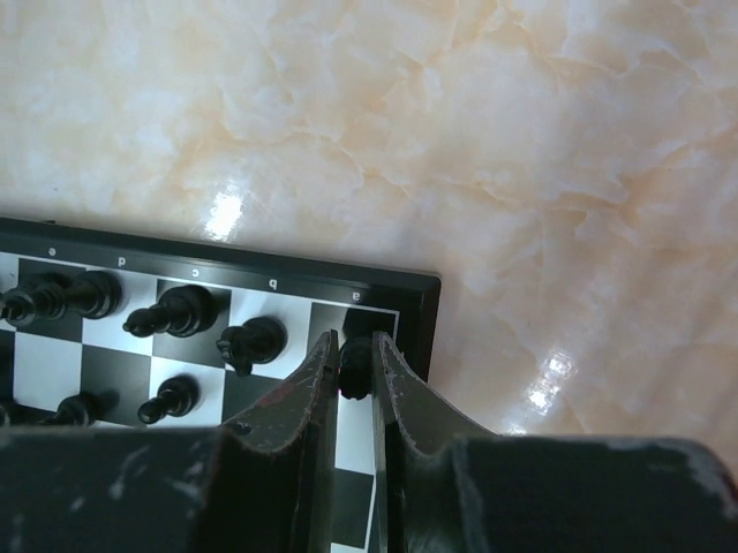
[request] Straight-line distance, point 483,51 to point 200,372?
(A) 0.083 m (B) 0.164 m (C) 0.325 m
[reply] B
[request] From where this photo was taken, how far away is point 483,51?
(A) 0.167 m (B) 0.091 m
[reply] A
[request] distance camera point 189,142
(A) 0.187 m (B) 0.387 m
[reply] A
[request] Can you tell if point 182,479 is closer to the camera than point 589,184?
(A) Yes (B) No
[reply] A
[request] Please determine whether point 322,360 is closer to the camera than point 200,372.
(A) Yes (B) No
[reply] A
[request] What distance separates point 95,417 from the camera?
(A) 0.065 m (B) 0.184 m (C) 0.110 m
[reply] B
